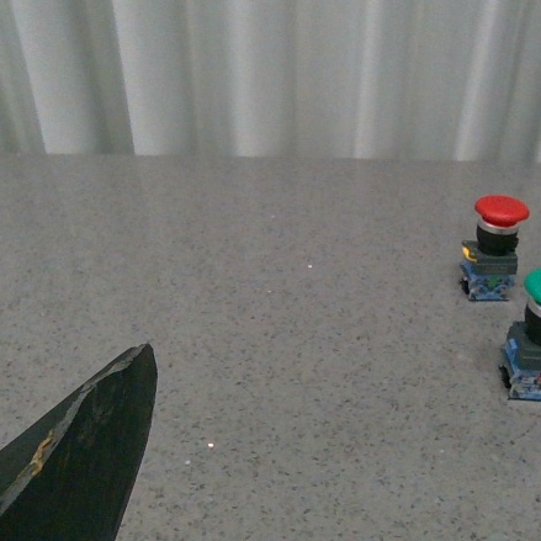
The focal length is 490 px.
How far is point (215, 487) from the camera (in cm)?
24.3
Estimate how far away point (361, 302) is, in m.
0.38
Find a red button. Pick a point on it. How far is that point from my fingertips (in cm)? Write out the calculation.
Where the fingertips would meet: pixel (348, 356), depth ≈ 10.2 cm
Red button: pixel (500, 211), depth ≈ 35.4 cm
Forward = object depth - fingertip depth = 35.4 - 10.2 = 25.2 cm
Right of the fingertips ≈ 13.2 cm
Down from the fingertips ≈ -5.1 cm
Total distance = √(forward² + right² + down²) = √(25.2² + 13.2² + (-5.1)²) = 28.9 cm
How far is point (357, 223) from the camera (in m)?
0.50
